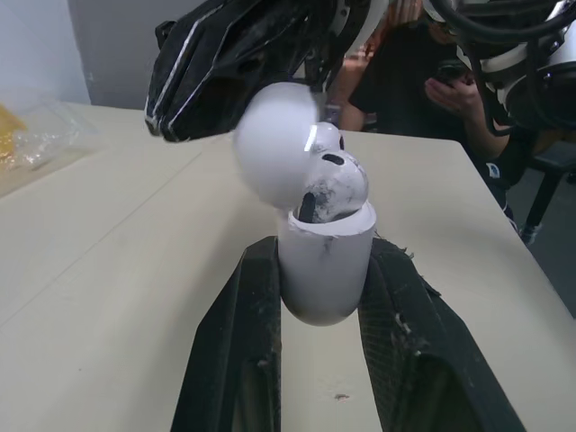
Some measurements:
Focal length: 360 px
Work out how far the spot at (x=447, y=387) is from the camera's viewpoint. Tell me briefly.
The camera is 5.7 centimeters from the spot at (x=447, y=387).
Estimate the distance from the camera to the spot at (x=211, y=80). Tell me briefly.
Somewhere near 7.4 centimeters.
Estimate the distance from the camera to the spot at (x=295, y=15). Tell me briefly.
I'd say 8.9 centimeters.
